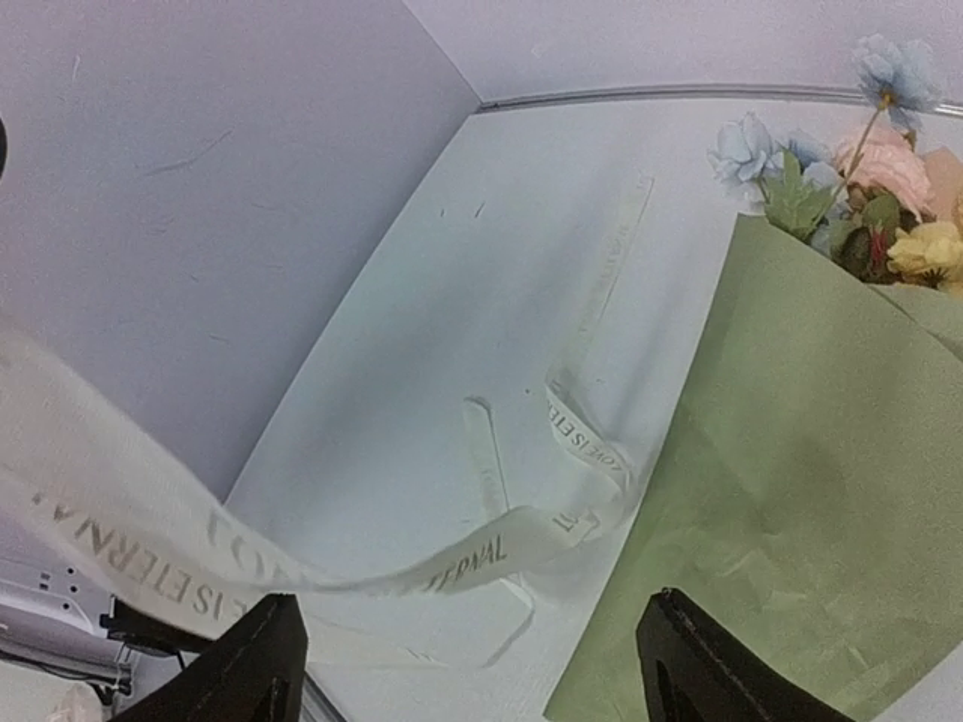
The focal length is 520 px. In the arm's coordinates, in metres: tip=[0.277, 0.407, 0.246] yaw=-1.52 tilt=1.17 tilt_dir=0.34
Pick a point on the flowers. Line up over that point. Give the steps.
Flowers: pixel (888, 166)
Spot straight below the gripper: (698, 642)
Error right in the picture ~ 0.219 m
Error up in the picture ~ 0.239 m
Picture right, in the arm's axes = (cos(yaw), sin(yaw)) = (cos(-1.52), sin(-1.52)) = (0.051, -0.999)
Picture up, in the arm's axes = (-sin(yaw), cos(yaw)) = (0.999, 0.051)
Move = error right * picture right + error up * picture up = 0.219 * (0.051, -0.999) + 0.239 * (0.999, 0.051) = (0.250, -0.207) m
New position = tip + move = (0.277, 0.407) + (0.250, -0.207) = (0.527, 0.200) m
Length of the move = sqrt(0.250**2 + (-0.207)**2) = 0.325 m
Lined up before the move (within 0.02 m)? 0.325 >= 0.02, so no
